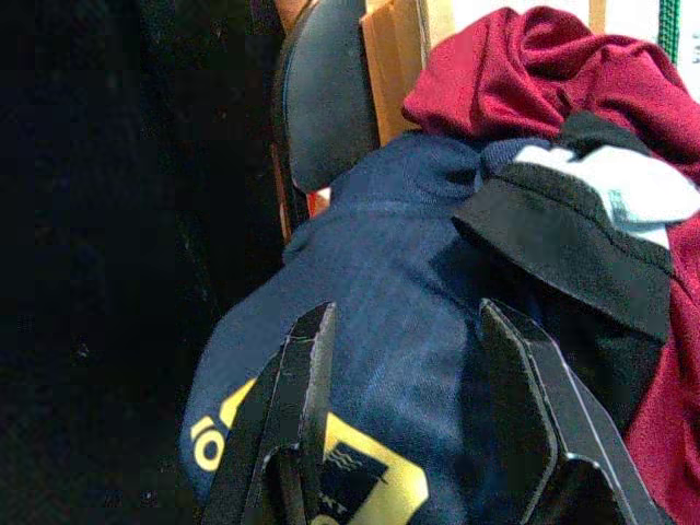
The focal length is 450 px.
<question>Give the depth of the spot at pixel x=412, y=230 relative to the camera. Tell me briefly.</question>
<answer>That's 174 millimeters.</answer>
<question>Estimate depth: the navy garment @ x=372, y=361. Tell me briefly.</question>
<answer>Looks like 134 millimeters.</answer>
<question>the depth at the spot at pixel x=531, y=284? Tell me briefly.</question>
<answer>Roughly 125 millimeters from the viewpoint.</answer>
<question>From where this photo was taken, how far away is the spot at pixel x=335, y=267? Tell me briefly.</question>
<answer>Close to 177 millimeters.</answer>
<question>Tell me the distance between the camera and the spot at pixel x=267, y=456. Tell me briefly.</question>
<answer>Depth: 68 millimeters.</answer>
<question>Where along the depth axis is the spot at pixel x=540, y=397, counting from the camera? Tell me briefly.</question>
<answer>Close to 76 millimeters.</answer>
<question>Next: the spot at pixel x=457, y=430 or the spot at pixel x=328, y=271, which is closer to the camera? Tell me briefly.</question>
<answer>The spot at pixel x=457, y=430.</answer>
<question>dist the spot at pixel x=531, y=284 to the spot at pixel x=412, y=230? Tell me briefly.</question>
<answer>Roughly 59 millimeters in a straight line.</answer>
